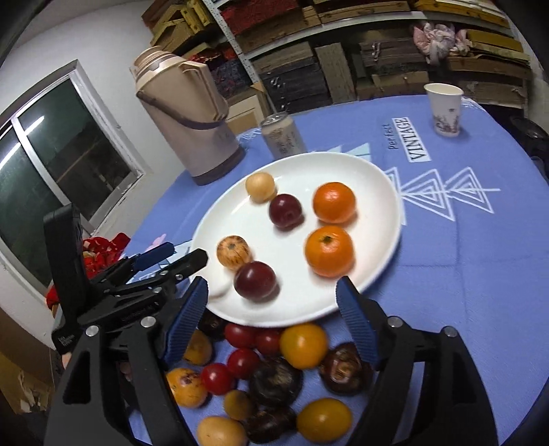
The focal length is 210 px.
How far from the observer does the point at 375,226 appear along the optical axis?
0.648 feet

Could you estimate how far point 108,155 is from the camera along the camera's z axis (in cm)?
108.4

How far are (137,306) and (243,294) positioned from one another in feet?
0.319

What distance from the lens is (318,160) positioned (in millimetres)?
295

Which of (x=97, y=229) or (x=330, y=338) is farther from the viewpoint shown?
(x=97, y=229)

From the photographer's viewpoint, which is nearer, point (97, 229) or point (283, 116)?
point (283, 116)

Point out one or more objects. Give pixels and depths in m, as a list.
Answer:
- tan round fruit (260, 186): 0.300 m
- speckled orange fruit (234, 250): 0.226 m
- white plate (377, 192): 0.213 m

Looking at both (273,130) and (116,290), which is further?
(273,130)

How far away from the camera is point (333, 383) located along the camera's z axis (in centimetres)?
11.4

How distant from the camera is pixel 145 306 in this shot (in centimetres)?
12.2

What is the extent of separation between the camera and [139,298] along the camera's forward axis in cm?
12.1

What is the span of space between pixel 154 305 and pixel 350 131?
422mm

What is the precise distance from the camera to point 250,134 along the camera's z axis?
0.595 m

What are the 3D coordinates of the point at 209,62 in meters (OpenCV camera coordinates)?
(-0.490, -1.290, 1.239)

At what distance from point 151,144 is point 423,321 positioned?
5.371 ft

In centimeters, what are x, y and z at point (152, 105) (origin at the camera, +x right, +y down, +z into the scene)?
(-26.0, -26.3, 35.4)

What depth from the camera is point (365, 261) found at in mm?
177

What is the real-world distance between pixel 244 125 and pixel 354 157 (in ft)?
4.104
